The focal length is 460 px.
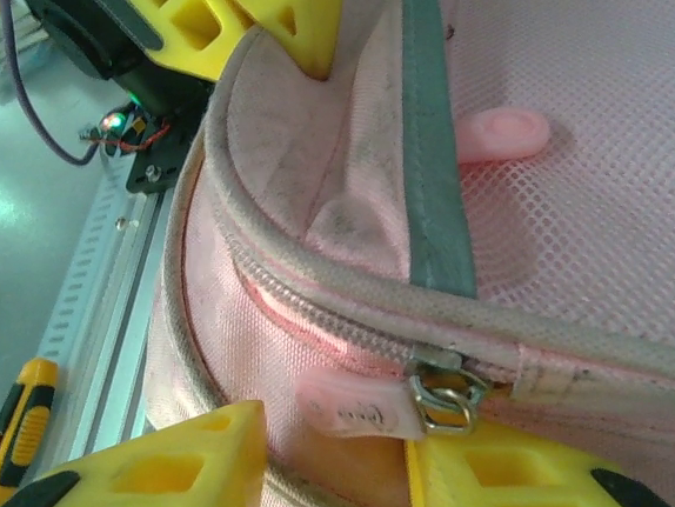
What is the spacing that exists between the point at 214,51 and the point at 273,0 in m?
0.02

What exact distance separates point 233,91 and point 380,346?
2.51 inches

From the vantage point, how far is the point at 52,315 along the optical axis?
0.37m

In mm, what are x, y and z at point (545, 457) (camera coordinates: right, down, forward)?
(31, 31, 70)

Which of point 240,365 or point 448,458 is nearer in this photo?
point 448,458

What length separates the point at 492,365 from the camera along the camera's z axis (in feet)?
0.24

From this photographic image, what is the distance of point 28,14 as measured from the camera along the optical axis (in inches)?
24.07

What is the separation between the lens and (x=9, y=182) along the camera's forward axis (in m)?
0.52

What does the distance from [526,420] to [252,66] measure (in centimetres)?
9.3

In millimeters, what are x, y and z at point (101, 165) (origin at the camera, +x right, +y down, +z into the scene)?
(-230, -86, 446)

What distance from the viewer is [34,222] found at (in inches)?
17.70

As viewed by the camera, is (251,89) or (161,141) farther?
(161,141)

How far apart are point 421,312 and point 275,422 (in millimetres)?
40

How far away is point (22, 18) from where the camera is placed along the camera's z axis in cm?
61.2

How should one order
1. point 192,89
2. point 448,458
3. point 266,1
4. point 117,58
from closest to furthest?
point 448,458, point 266,1, point 117,58, point 192,89

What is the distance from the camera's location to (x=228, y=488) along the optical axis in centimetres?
6.6

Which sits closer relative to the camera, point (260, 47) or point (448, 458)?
point (448, 458)

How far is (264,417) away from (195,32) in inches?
3.79

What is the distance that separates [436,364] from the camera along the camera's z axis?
75 millimetres

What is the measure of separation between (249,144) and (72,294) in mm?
341

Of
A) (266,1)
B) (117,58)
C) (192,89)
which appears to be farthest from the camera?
(192,89)

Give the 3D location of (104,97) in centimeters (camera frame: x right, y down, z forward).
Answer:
(-26.4, -17.7, 51.6)

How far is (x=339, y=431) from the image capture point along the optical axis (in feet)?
0.28
